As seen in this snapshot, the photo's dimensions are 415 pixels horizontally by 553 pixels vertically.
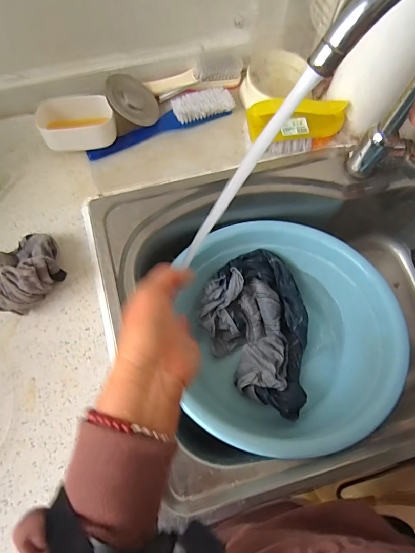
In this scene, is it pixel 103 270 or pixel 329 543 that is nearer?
pixel 329 543

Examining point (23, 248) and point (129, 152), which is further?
point (129, 152)

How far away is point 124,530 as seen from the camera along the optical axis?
0.737 ft

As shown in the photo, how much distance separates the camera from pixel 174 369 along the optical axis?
0.275m

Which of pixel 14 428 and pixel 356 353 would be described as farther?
pixel 356 353

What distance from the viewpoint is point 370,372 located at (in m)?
0.517

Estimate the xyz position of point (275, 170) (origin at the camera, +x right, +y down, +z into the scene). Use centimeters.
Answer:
(10.7, -16.5, 57.5)

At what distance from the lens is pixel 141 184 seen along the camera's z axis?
53.5 centimetres

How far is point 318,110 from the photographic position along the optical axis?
1.713 ft

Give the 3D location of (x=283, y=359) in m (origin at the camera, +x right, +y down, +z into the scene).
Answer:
(0.116, 0.127, 0.566)

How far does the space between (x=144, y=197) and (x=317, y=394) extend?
0.393 m

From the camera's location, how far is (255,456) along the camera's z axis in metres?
0.441

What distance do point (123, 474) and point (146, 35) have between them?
56.3cm

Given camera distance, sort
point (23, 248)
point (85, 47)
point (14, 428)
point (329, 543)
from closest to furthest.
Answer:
point (329, 543)
point (14, 428)
point (23, 248)
point (85, 47)

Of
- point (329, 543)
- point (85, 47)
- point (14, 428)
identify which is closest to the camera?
point (329, 543)

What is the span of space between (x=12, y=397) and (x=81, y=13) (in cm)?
49.9

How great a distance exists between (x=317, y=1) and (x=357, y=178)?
9.61 inches

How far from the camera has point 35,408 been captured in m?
0.435

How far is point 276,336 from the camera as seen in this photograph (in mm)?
578

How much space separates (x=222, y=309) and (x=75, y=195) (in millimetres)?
283

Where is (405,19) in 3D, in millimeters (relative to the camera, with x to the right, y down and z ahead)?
(221, -287, 411)

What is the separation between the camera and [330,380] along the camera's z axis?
0.574m

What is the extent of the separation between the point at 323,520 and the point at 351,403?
0.626ft
